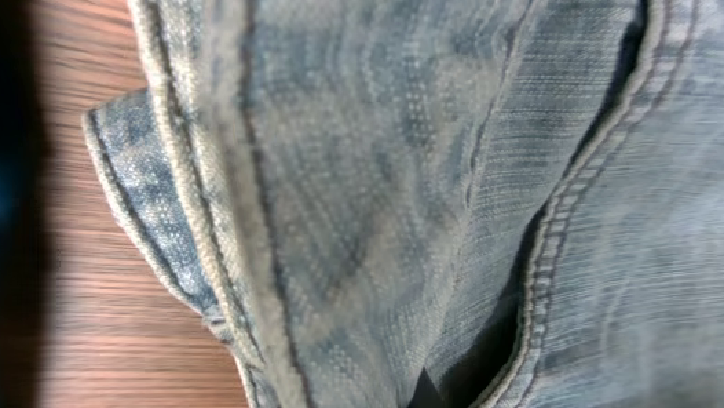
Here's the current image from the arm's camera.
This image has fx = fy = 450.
(1) pixel (482, 226) vs pixel (413, 88), which is further away
Tell me briefly.
Solution: My answer is pixel (482, 226).
(2) Please report the distance between the lens and pixel (511, 161). Tell me briefly.
Solution: That's 0.140 metres.
(3) Estimate the camera's range to pixel (61, 280). Tell me briefly.
Solution: Somewhere near 0.127 metres.
(4) From this vantage point, how far off is pixel (39, 7)? Tell me briefly.
Solution: Its depth is about 0.106 metres.
(5) Compute the norm of the vector from pixel (511, 161) to pixel (61, 280). Tell me briefly.
Solution: Estimated: 0.139 metres.
(6) Please report the distance between the lens and pixel (665, 225). Tell me briefly.
Solution: Somewhere near 0.162 metres.
(7) Let me know whether pixel (644, 283) is farther from the camera than 0.3 metres.
Solution: No.
